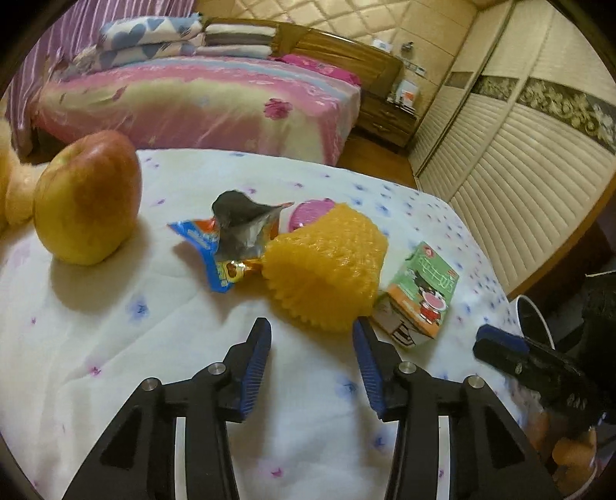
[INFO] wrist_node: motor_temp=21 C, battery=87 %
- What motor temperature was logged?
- The logged motor temperature was 21 C.
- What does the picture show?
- A black two-fingered gripper reaches toward a yellow ribbed object, a small carton and other items on a white patterned surface, with a bed behind.
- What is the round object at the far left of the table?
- An apple-like fruit
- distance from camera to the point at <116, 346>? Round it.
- Roughly 4 inches from the viewpoint.
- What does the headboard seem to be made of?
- Wood
